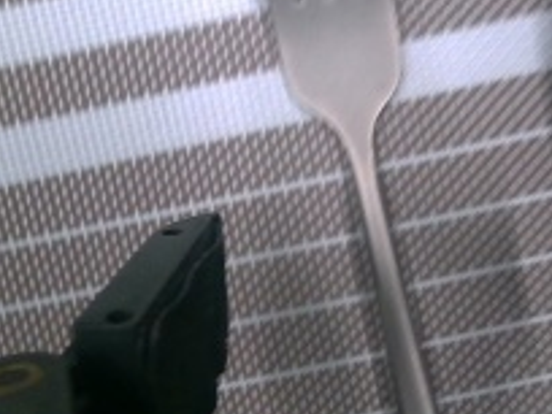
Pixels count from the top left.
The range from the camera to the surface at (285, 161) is 5 inches.
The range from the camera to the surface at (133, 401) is 3 inches.
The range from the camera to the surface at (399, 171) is 5 inches.
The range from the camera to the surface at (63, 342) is 5 inches.
